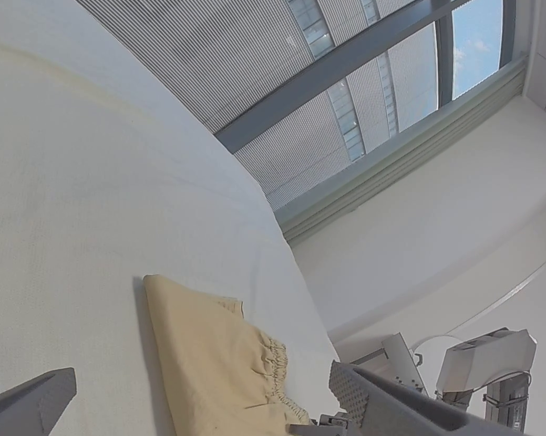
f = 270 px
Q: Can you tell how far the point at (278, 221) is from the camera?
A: 1.94 m
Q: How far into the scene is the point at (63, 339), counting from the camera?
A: 0.15 m
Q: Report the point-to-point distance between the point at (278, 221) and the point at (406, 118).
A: 1.22 m
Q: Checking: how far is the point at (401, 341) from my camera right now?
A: 2.09 m
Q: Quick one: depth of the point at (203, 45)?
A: 1.11 m
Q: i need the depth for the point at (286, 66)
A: 1.38 m
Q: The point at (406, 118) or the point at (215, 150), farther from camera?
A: the point at (406, 118)
